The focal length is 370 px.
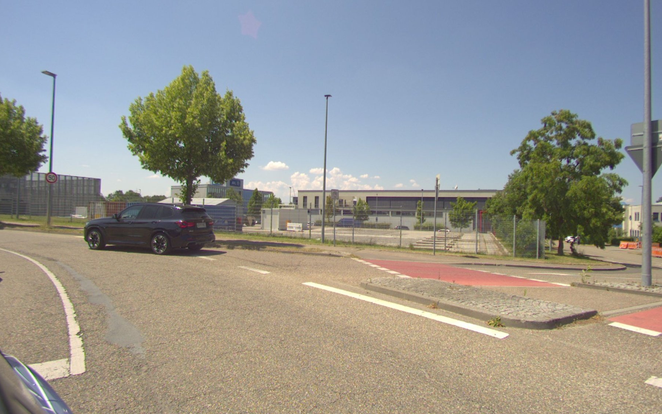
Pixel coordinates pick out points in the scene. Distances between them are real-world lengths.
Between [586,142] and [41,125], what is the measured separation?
34972 mm

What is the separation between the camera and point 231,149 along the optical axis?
52.3 feet

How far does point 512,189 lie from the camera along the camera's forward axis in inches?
1376

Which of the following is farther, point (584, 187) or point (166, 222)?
point (584, 187)

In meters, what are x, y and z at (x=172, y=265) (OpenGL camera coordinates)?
(-4.27, -1.54, -9.87)

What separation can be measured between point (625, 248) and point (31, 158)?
75.1m

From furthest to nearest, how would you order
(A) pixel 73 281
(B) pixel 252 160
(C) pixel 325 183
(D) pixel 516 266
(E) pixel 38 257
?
1. (C) pixel 325 183
2. (B) pixel 252 160
3. (D) pixel 516 266
4. (E) pixel 38 257
5. (A) pixel 73 281

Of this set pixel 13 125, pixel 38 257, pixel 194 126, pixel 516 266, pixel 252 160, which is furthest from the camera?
pixel 13 125

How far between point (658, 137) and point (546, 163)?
20.3 m

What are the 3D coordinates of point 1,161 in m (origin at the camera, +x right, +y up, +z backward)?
(-19.08, 2.57, -21.14)

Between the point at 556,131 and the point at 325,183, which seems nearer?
the point at 325,183

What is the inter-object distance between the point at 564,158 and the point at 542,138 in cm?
184

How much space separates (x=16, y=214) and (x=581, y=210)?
4150cm

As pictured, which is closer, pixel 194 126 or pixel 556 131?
pixel 194 126

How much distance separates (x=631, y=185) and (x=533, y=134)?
603cm

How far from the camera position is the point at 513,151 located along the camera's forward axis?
82.8 ft

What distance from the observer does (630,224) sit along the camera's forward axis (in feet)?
249

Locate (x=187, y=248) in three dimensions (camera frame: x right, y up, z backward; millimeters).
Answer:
(-4501, -1247, -11533)

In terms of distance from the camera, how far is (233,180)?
15.7 m

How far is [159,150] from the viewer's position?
15627 millimetres

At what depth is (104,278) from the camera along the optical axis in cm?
796

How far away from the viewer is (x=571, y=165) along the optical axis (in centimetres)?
2447

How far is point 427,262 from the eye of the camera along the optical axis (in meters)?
13.2
